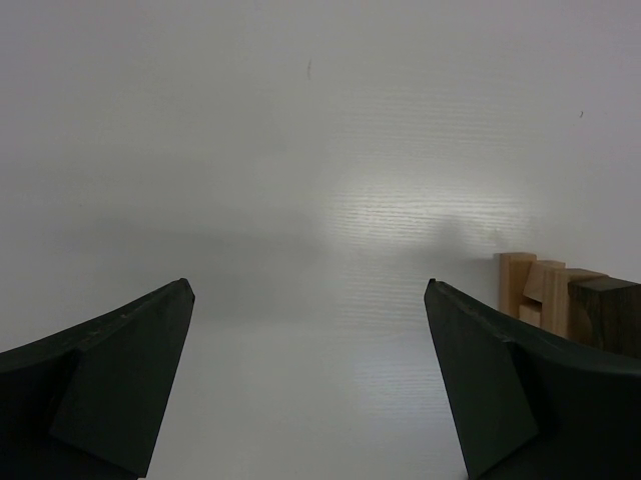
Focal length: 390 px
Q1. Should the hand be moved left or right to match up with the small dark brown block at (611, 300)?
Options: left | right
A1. right

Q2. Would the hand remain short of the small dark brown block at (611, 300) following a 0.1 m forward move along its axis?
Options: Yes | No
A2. No

